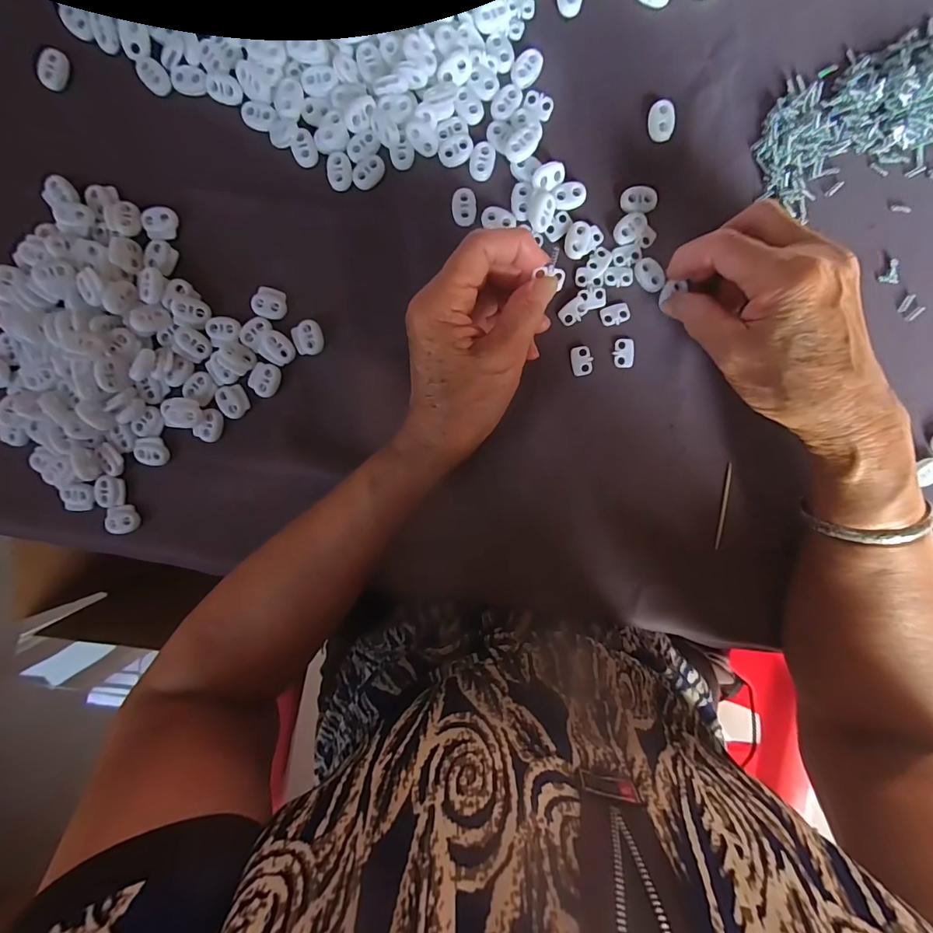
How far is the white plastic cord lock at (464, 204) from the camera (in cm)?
27.8
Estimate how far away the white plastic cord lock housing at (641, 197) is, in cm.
27.8
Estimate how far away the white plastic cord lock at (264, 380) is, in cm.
29.0
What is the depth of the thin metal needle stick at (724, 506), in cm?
29.6
